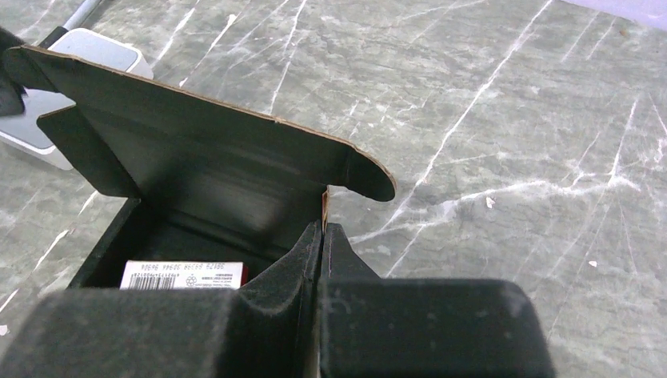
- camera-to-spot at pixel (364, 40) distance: 31.3 cm
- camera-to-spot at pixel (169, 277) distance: 20.3 cm
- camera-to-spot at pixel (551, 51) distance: 31.4 cm
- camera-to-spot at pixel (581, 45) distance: 31.9 cm
